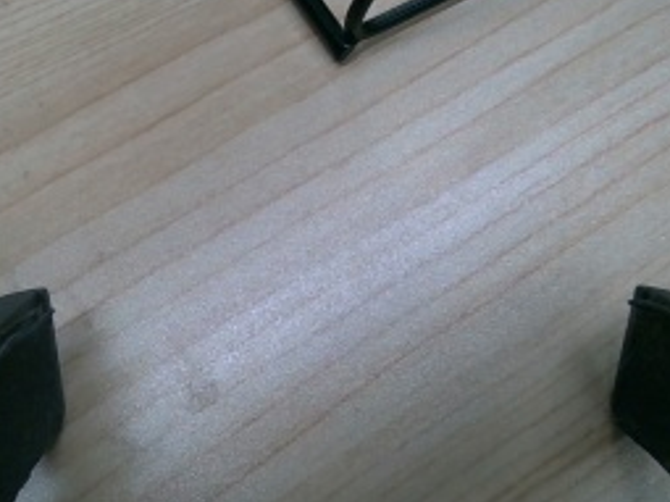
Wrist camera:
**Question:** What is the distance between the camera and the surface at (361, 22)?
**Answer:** The surface at (361, 22) lies at roughly 4 in from the camera.

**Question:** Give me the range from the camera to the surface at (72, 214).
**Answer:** Looking through the camera, the surface at (72, 214) is about 4 in away.

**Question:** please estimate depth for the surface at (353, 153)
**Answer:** The distance from the camera to the surface at (353, 153) is 4 in.

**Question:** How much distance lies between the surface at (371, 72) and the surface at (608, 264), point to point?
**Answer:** The segment joining the surface at (371, 72) and the surface at (608, 264) has a length of 2 in.

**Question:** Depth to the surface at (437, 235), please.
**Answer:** Along the camera's viewing axis, the surface at (437, 235) is 4 in out.

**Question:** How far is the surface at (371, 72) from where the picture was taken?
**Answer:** Judging by eye, the surface at (371, 72) is 5 in from the camera.

